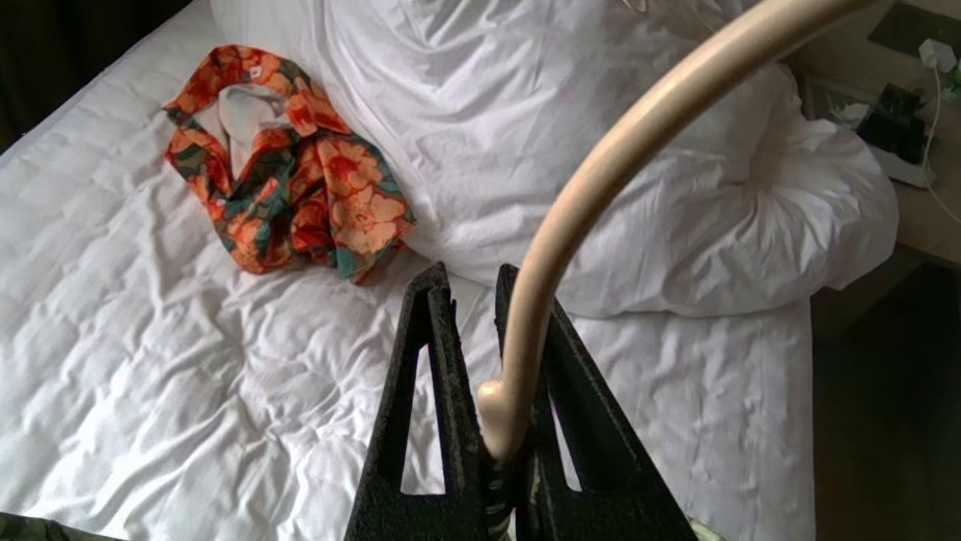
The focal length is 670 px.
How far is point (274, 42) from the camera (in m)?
0.996
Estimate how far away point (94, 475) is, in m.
0.683
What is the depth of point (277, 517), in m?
0.692
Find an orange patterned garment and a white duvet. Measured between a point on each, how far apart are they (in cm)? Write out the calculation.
Orange patterned garment: pixel (310, 204), depth ≈ 84.6 cm
White duvet: pixel (52, 370), depth ≈ 74.4 cm
Gap in the image plane ≈ 33.8 cm
Depth gap = 84.6 − 74.4 = 10.2 cm
Distance = √(gap in the image plane² + depth gap²) = √(33.8² + 10.2²) = 35.3 cm
